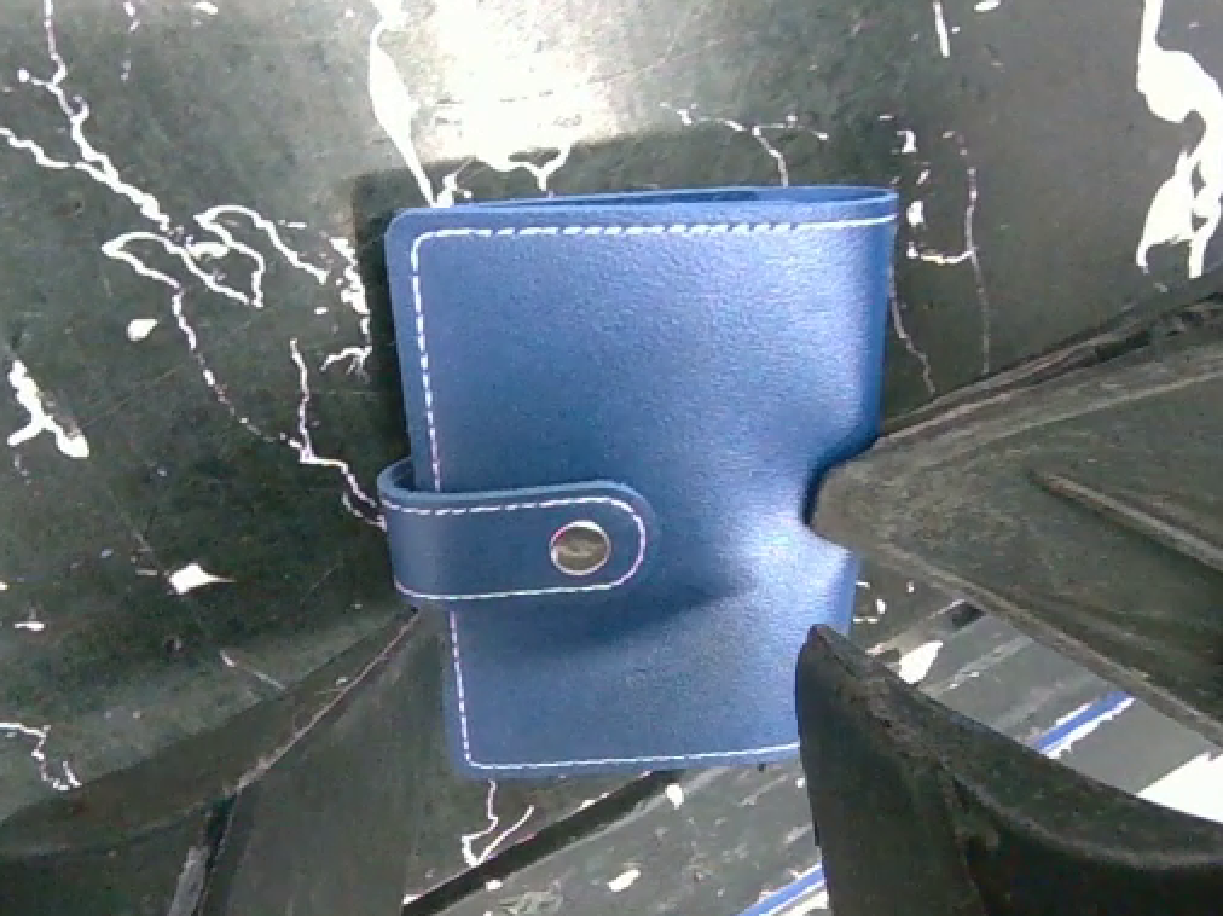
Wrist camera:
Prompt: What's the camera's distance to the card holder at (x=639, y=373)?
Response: 14.3 centimetres

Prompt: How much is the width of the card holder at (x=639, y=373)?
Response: 7.1 centimetres

